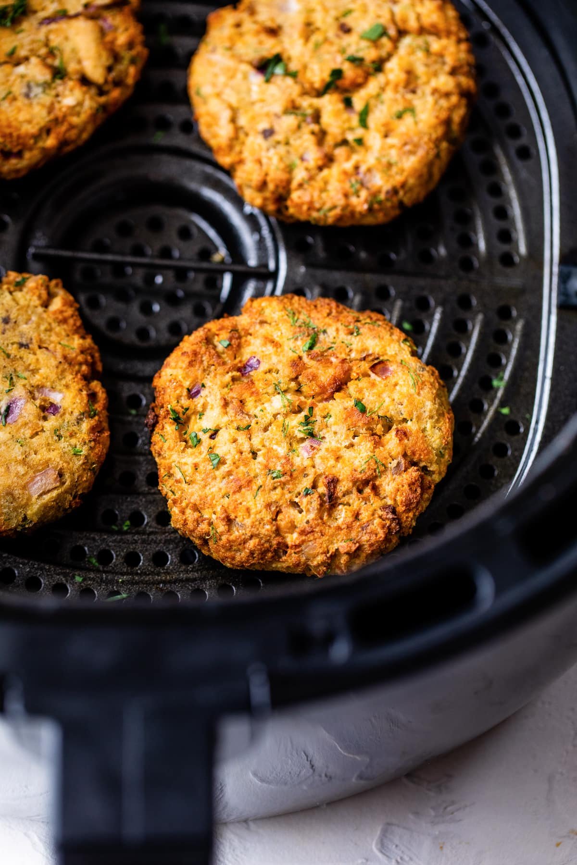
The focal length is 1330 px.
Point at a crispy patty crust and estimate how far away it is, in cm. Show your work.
Pixel: (299, 435)
Edges: (151, 440), (450, 432)
Size in the image = √((450 − 151)² + (440 − 432)²) = 299 px
Actual size ≈ 8.3 cm
Depth = focal length × actual size / size in the image = 1330 × 8.3 / 299 = 36.9 cm
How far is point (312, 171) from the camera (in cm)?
39.9
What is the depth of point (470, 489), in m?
0.392
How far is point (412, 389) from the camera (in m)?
0.374
